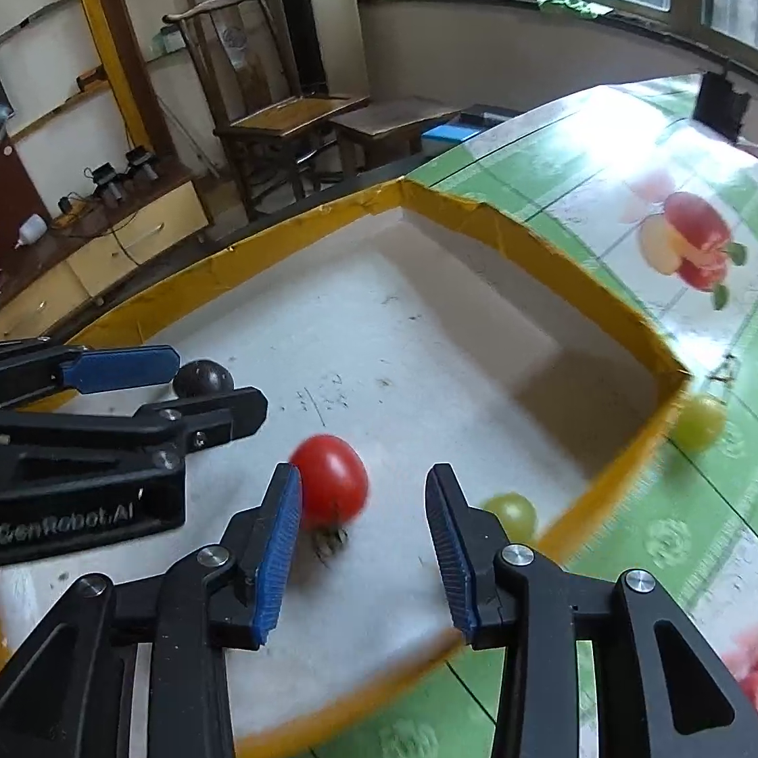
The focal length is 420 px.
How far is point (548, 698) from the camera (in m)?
0.041
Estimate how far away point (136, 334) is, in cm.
19.3
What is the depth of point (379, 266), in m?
0.223
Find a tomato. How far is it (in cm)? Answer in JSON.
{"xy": [332, 469], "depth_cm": 12.9}
